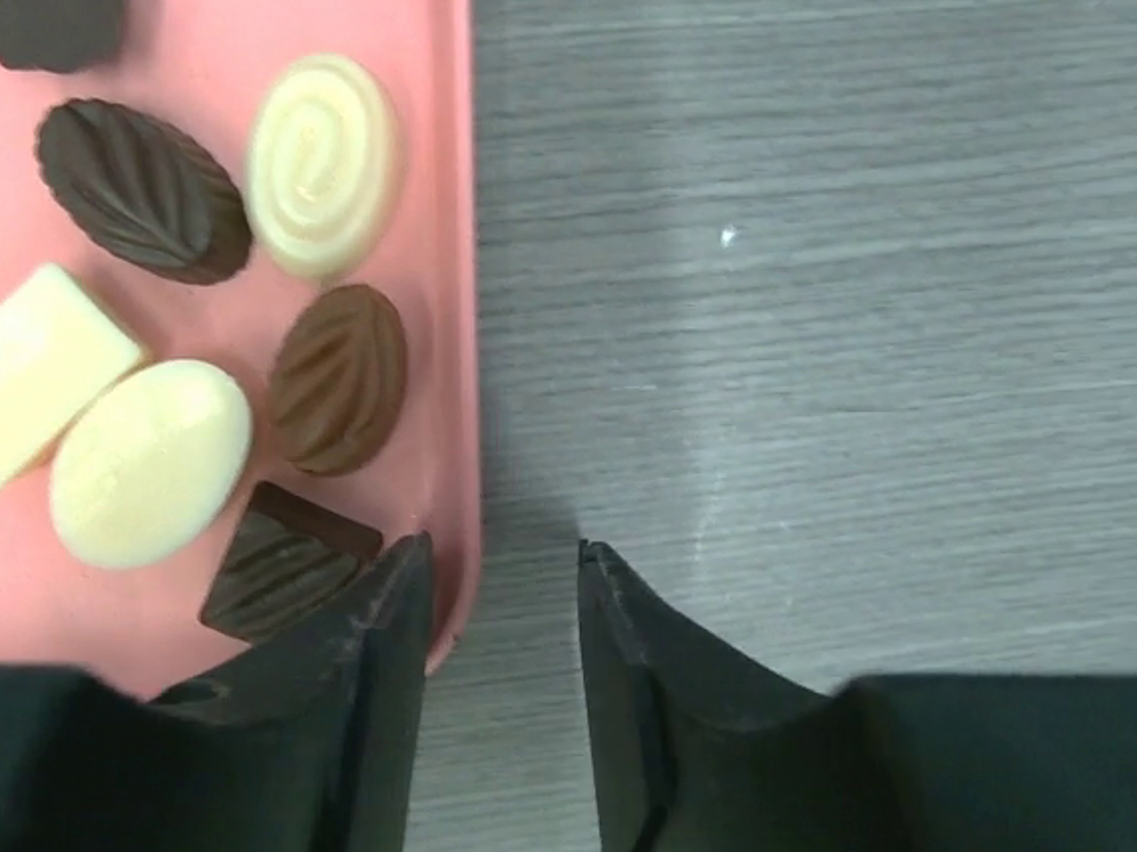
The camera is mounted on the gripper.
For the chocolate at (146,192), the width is 2.4 centimetres.
